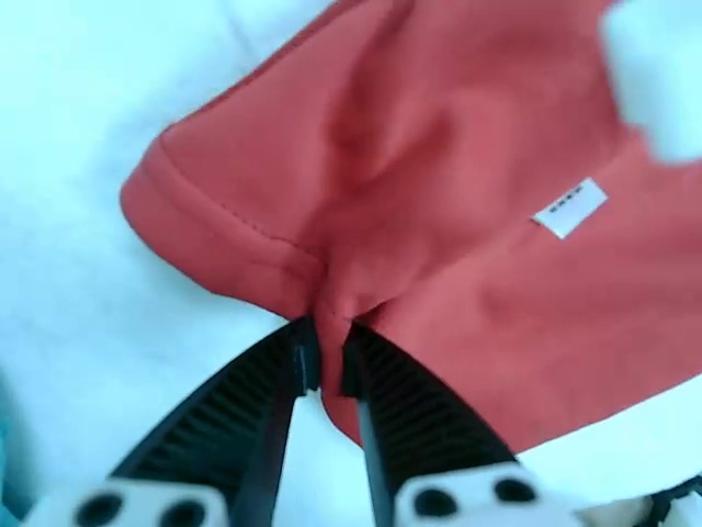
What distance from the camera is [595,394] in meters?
0.165

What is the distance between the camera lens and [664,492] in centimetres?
20.3

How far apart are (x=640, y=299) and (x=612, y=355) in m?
0.021

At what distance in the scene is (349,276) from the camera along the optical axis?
0.130 metres

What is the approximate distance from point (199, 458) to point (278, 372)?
0.028 m

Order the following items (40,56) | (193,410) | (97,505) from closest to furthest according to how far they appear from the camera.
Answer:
1. (97,505)
2. (193,410)
3. (40,56)

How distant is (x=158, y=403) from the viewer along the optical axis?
16.8cm

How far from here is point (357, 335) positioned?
130mm

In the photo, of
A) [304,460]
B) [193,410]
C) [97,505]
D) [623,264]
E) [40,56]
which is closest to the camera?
[97,505]

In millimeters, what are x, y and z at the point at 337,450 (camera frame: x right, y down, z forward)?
(-5, 68, 181)

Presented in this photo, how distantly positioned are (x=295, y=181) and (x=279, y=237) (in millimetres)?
17

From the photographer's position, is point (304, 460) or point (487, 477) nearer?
point (487, 477)

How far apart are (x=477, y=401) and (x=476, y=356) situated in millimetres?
17

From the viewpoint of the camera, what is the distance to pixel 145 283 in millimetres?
148

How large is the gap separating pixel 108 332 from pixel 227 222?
0.197 ft

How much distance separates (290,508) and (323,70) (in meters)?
0.161

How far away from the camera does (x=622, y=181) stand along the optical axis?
13.7 centimetres

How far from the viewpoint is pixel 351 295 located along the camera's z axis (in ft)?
0.431

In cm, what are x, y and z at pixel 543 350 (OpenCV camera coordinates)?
(6.1, 2.8, 15.8)

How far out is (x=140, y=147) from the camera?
131 millimetres

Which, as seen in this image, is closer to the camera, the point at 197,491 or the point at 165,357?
the point at 197,491

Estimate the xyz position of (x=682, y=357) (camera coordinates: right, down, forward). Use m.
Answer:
(0.106, 0.030, 0.158)
